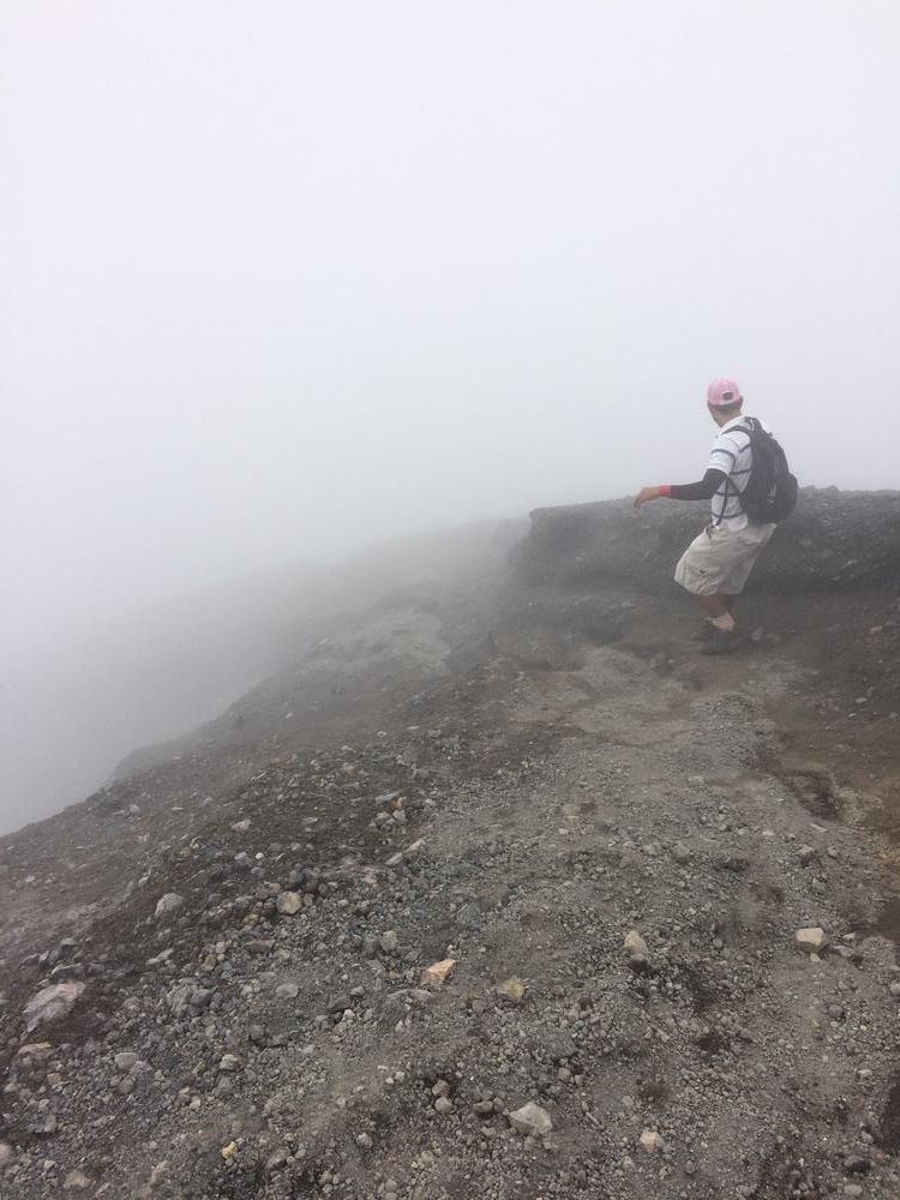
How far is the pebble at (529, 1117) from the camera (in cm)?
360.2
